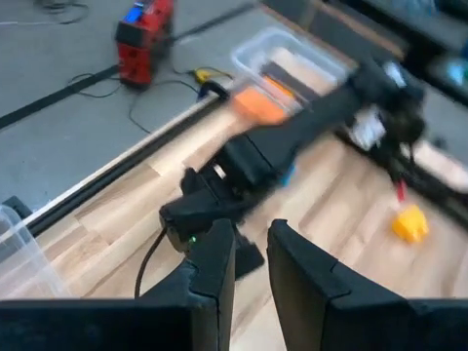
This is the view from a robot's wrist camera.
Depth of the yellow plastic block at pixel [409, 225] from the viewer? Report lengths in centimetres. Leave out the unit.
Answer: 64.3
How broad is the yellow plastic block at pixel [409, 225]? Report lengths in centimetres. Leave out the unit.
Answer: 6.7
